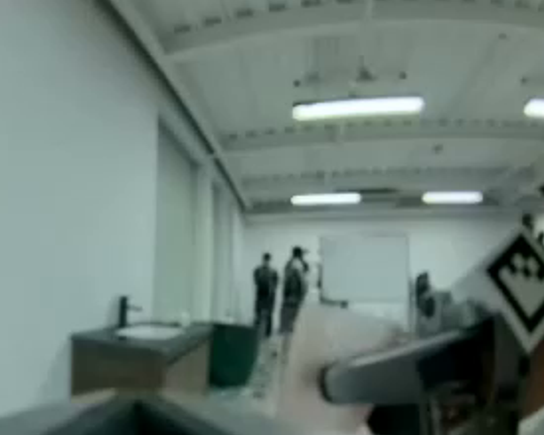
**Question:** For this image, is the camera closer to pixel x=165, y=89 or not, when compared with pixel x=291, y=12? (yes/no)
**Answer:** No.

**Question:** For this image, is the camera closer to pixel x=54, y=101 or not, when compared with pixel x=242, y=279? (yes/no)
**Answer:** Yes.

**Question:** For this image, is the camera closer to pixel x=125, y=360 or not, when compared with pixel x=186, y=200? (yes/no)
**Answer:** Yes.

**Question:** what's the real distance pixel x=165, y=89 to pixel x=186, y=200
Give it in meters. Tell me briefly.
**Answer:** Somewhere around 1.33 m.

**Question:** Please tell me the depth of pixel x=190, y=220 as seen from the camera. Give it in meters. Tell me briefly.
**Answer:** Estimated at 3.52 m.

